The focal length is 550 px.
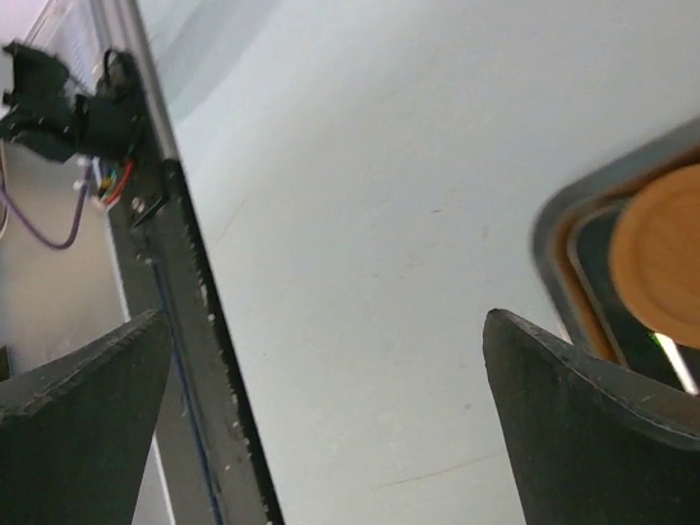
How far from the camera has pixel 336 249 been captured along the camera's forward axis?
0.42m

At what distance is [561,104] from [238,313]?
0.989 ft

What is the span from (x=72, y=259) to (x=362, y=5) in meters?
0.46

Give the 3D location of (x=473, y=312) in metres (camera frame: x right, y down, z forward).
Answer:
(0.077, 0.031, 0.347)

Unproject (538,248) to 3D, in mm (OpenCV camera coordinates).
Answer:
(108, -8, 321)

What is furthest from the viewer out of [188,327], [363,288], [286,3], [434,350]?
[188,327]

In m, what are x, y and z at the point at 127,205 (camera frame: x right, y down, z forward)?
(-0.239, -0.062, 0.577)

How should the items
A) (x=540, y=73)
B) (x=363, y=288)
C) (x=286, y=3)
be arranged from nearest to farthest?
(x=540, y=73) < (x=363, y=288) < (x=286, y=3)

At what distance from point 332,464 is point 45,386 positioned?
34.3cm

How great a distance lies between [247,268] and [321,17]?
0.709 ft

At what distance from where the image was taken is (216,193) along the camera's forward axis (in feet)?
1.66

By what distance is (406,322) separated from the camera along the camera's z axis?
14.78 inches

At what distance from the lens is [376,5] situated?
0.41m

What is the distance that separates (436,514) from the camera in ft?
1.16

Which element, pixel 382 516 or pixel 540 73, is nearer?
pixel 540 73

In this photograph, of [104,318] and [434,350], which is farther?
[104,318]

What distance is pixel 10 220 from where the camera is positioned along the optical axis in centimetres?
76.9

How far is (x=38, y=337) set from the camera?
0.69 metres

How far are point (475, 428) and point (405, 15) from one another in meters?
0.28

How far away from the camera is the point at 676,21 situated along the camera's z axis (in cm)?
29.0

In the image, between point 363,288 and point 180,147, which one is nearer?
point 363,288

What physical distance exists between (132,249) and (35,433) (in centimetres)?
53.0

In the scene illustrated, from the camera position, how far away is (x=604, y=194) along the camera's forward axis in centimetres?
30.0
